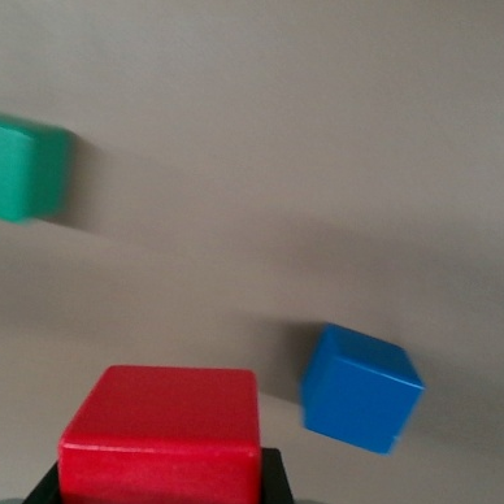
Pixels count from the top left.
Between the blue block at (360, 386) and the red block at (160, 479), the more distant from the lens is the blue block.
